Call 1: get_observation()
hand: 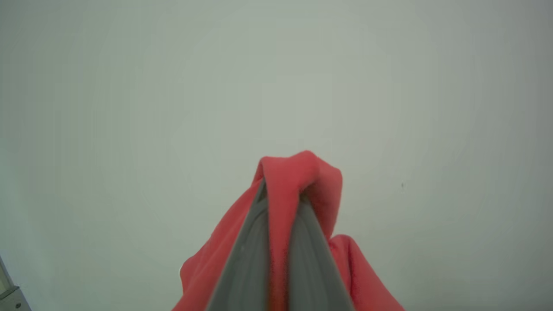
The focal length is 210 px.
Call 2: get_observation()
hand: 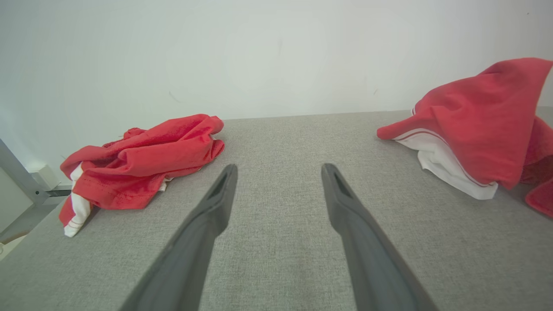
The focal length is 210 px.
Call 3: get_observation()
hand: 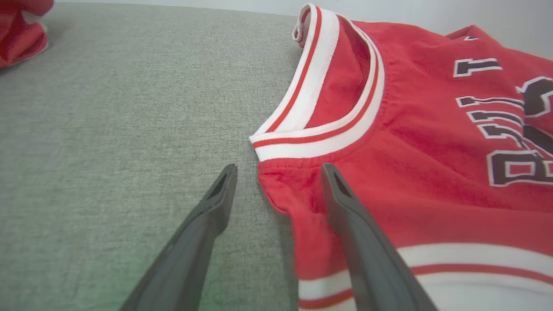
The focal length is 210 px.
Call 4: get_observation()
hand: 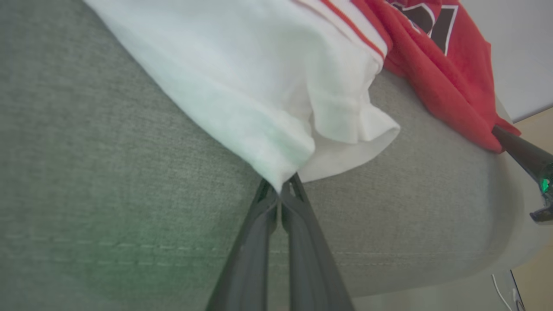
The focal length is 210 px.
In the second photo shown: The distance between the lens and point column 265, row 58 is 56 centimetres.
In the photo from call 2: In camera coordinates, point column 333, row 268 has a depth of 18 centimetres.
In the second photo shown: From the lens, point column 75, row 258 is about 21 centimetres away.
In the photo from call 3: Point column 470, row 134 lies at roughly 13 centimetres from the camera.
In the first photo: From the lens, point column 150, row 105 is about 47 centimetres away.
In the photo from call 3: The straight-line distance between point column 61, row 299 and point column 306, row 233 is 10 centimetres.
